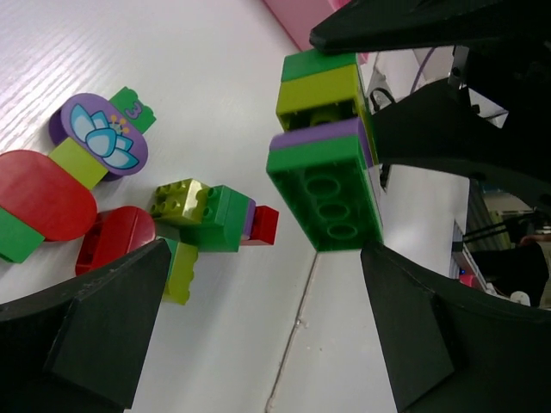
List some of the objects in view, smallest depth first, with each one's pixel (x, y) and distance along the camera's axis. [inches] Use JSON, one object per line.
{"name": "green toy block", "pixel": [325, 184], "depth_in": 4.7}
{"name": "yellow-green toy block", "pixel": [335, 95], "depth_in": 4.8}
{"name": "green toy block", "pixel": [312, 61], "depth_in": 5.4}
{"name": "green toy block", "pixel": [18, 240], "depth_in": 7.5}
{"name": "red toy block", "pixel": [34, 189], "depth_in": 7.8}
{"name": "green toy block", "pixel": [69, 154], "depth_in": 8.4}
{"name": "red toy block", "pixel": [118, 232], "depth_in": 9.1}
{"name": "green toy block", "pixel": [141, 116], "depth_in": 9.9}
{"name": "green toy block", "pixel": [183, 202], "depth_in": 10.1}
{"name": "green toy block", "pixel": [225, 215], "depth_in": 10.3}
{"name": "yellow-green toy block", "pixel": [181, 275], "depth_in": 10.4}
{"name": "red toy block", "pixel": [265, 220], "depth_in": 11.6}

